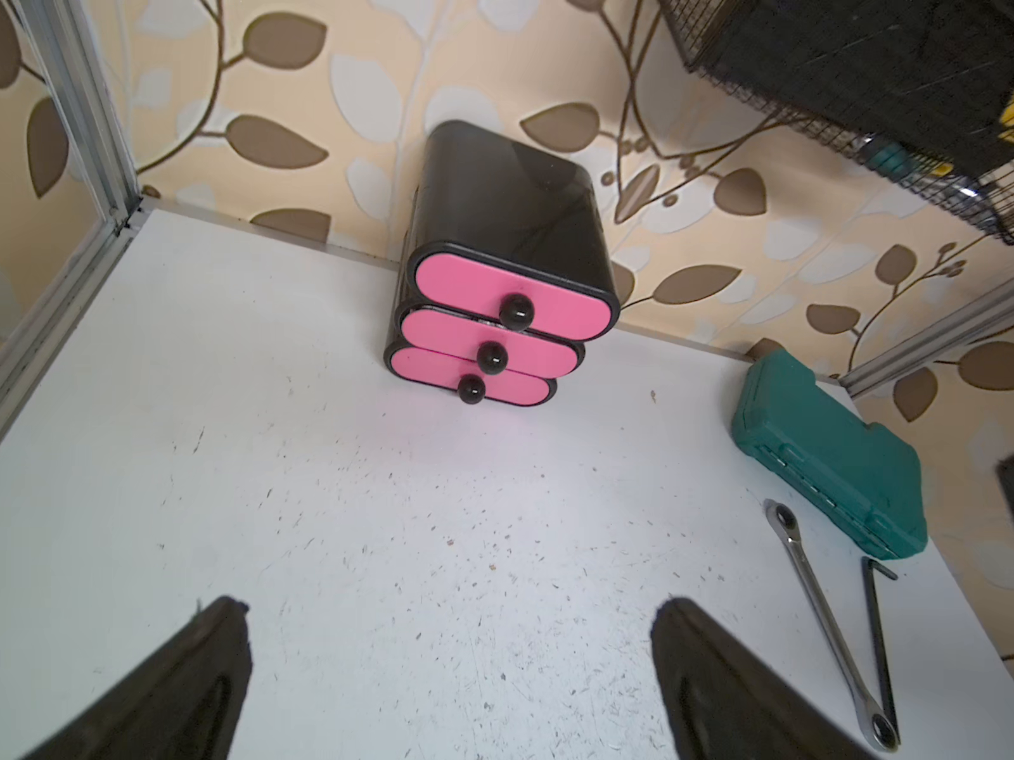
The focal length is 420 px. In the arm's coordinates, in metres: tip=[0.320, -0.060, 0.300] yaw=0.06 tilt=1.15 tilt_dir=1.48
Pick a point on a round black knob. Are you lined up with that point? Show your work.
Round black knob: pixel (492, 354)
Going straight down, the gripper lands at: (333, 694)
Gap right in the picture ≈ 0.094 m
Gap up in the picture ≈ 0.241 m
Picture right, in the arm's axes = (cos(yaw), sin(yaw)) = (cos(0.06), sin(0.06)) = (0.998, 0.060)
Picture up, in the arm's axes = (-sin(yaw), cos(yaw)) = (-0.060, 0.998)
Move = gap right × picture right + gap up × picture up = 0.094 × (0.998, 0.060) + 0.241 × (-0.060, 0.998) = (0.079, 0.246) m
New position = tip + move = (0.320, -0.060) + (0.079, 0.246) = (0.399, 0.186) m
Length of the move = √(0.079² + 0.246²) = 0.258 m
Lined up (within 0.02 m)? 0.258 ≥ 0.02, so no
